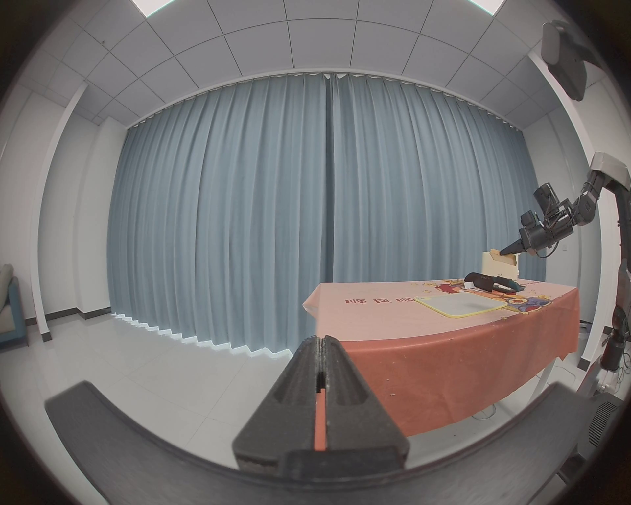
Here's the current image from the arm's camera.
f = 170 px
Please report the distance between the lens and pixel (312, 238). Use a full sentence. Relative to the camera, pixel (312, 238) sits at a depth of 1310 mm.
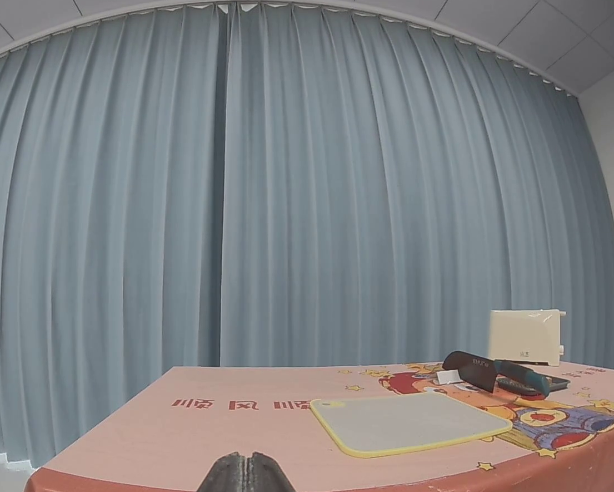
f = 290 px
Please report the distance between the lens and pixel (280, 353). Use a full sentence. Relative to the camera, pixel (280, 353) sits at a depth of 1210 mm.
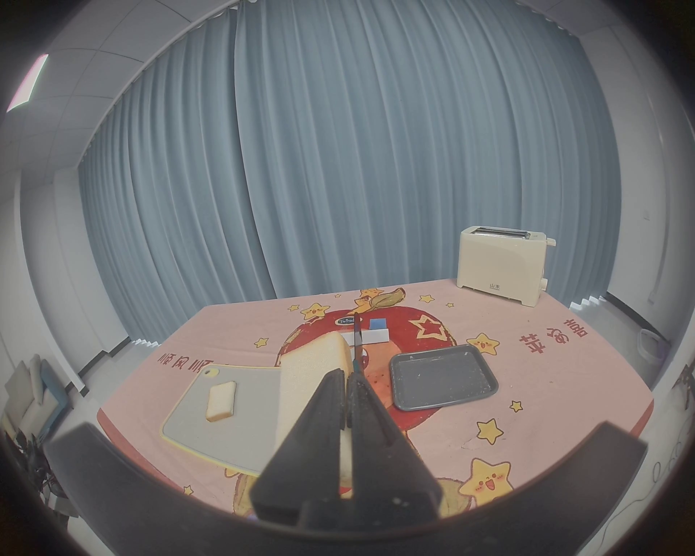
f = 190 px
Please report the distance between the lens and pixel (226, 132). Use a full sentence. Relative to the camera, pixel (226, 132) sits at a depth of 792 mm.
